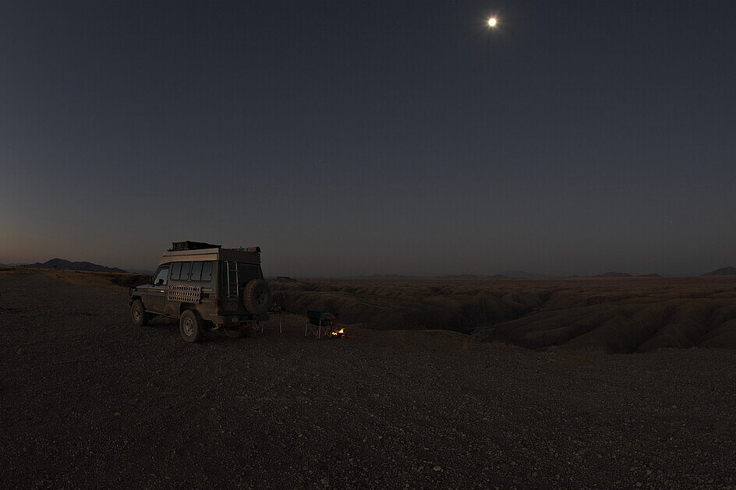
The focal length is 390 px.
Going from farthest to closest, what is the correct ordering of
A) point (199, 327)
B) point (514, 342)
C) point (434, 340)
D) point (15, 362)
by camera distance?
point (514, 342), point (434, 340), point (199, 327), point (15, 362)

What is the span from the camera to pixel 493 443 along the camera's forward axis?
19.1 feet

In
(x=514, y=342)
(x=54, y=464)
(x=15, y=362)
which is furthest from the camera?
(x=514, y=342)

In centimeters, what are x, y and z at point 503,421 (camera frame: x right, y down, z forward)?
(243, 318, 671)

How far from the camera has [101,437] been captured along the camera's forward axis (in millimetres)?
5805

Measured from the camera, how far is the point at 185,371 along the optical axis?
9.54m

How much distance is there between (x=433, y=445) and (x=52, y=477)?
4959mm

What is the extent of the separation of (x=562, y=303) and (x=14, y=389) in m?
69.3

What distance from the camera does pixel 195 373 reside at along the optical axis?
31.0 feet

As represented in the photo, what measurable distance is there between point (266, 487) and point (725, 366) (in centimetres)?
1233

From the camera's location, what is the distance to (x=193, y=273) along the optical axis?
43.2ft

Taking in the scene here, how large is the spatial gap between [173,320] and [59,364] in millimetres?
8149

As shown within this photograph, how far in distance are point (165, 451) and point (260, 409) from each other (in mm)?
1900

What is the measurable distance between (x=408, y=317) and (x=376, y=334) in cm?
3647

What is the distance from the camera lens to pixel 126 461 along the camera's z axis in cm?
514

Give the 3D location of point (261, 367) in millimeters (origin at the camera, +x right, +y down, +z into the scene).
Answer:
(-2818, 3298, 10220)

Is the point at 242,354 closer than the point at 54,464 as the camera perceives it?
No

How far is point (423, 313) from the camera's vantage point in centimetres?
5920

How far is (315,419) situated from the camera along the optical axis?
6722 mm

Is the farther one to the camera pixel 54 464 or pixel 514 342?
pixel 514 342

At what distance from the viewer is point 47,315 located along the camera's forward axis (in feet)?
54.8

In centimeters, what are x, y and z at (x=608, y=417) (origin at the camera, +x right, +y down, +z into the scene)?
(447, 323, 689)

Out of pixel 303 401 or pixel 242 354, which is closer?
pixel 303 401
